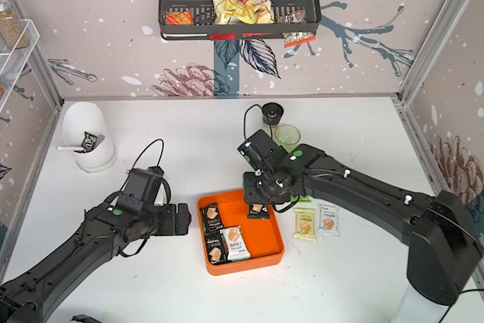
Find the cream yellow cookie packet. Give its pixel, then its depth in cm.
(305, 229), 91.4 cm
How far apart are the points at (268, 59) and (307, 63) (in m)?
0.131
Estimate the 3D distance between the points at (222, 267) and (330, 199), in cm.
35.7
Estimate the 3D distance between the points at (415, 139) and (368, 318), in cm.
59.0
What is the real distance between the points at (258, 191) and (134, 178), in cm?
25.6
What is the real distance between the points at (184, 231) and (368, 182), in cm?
39.2
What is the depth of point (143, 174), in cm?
67.6
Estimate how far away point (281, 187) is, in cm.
63.0
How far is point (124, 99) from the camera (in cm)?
122.6
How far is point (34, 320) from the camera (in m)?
0.414
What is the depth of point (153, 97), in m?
1.268
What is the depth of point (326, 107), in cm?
121.2
